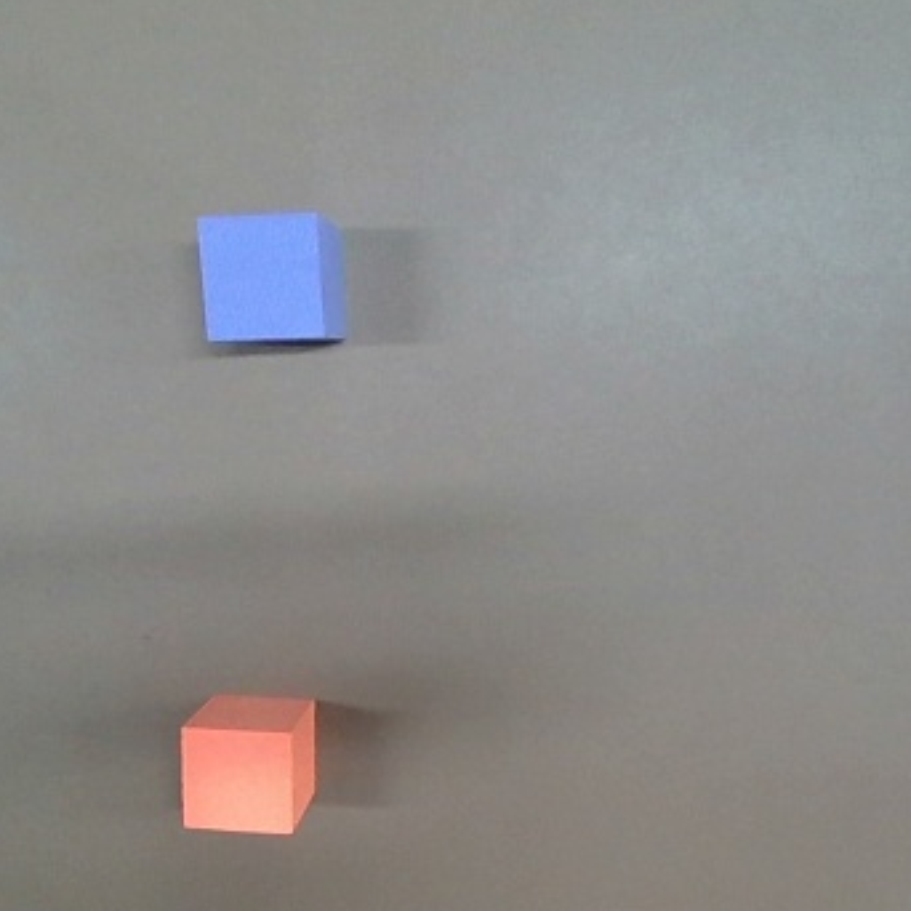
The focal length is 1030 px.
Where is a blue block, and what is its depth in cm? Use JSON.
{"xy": [267, 265], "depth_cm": 50.8}
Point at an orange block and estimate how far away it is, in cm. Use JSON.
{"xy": [249, 749], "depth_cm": 56.6}
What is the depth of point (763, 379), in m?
0.569
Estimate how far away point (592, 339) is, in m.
0.568
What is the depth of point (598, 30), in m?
0.533
